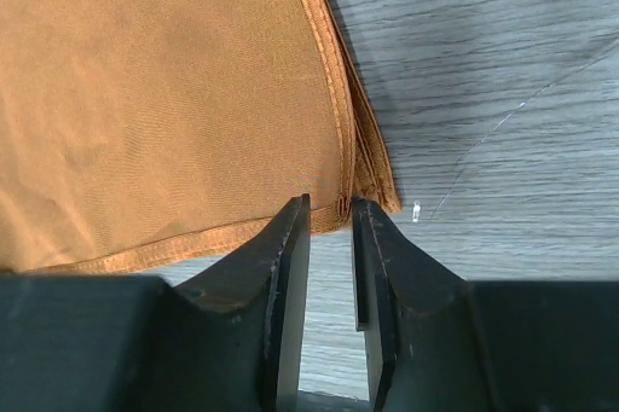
the cloth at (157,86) fingertip range (centimeters) ... 9.0
